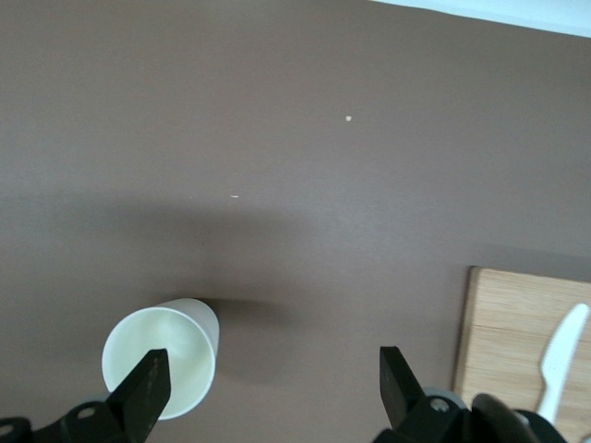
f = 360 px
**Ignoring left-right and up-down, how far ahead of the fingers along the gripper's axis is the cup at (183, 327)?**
approx. 15 cm

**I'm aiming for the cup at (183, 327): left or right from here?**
left

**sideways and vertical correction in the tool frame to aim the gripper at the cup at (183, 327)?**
left: 9 cm, down: 5 cm

